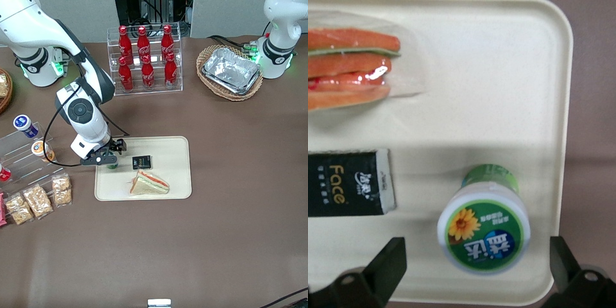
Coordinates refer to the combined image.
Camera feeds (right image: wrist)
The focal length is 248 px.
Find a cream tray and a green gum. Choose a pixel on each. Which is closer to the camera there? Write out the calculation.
Cream tray: pixel (499, 77), depth: about 20.6 cm
Green gum: pixel (483, 231), depth: about 14.1 cm
Comparison: 14.1 < 20.6
Closer to the camera: green gum
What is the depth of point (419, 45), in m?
0.20
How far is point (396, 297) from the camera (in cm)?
24.0
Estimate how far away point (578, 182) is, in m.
0.22
